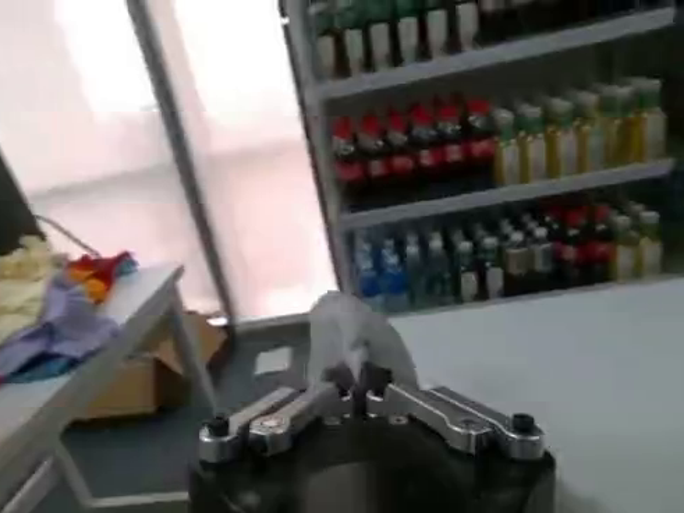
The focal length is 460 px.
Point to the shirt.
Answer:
(348, 333)

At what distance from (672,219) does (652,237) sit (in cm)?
6.5

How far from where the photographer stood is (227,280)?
6.898ft

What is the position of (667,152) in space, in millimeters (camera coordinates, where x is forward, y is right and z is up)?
(1223, 852, 271)

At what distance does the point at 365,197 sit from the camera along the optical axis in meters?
1.325

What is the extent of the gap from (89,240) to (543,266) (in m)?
1.905

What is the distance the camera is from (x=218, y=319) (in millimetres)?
2172

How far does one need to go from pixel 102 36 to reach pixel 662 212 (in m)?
2.027

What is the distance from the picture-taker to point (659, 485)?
0.321 meters

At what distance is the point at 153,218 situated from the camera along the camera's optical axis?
202.9 cm

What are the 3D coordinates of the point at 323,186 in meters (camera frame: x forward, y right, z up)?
(1.215, -0.049, 0.185)

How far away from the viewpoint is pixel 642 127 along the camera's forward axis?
1.203m

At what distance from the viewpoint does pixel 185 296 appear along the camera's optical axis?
7.098 ft

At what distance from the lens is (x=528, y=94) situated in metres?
1.489

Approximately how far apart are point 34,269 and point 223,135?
47.63 inches

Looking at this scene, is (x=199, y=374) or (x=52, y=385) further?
(x=199, y=374)

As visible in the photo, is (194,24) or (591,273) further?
(194,24)

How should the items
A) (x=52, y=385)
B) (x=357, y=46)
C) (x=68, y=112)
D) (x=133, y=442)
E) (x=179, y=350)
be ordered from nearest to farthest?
(x=52, y=385) < (x=179, y=350) < (x=357, y=46) < (x=133, y=442) < (x=68, y=112)
